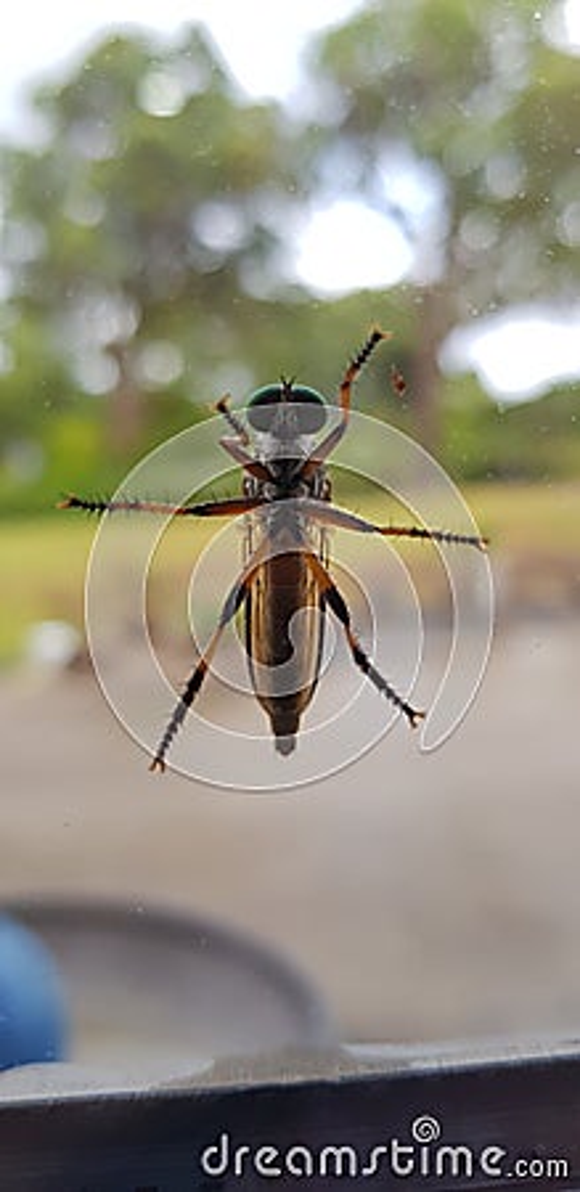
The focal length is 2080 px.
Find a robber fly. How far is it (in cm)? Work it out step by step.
Pixel: (284, 552)
Edges: (279, 748), (295, 382)
Size in the image = √((295 - 279)² + (748 - 382)²) = 366 px
True size ≈ 2.4 cm
Depth = focal length · true size / size in the image = 2080 · 2.4 / 366 = 13.6 cm
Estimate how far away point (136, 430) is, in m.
0.147
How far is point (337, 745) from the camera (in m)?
0.142
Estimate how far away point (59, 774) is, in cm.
15.8
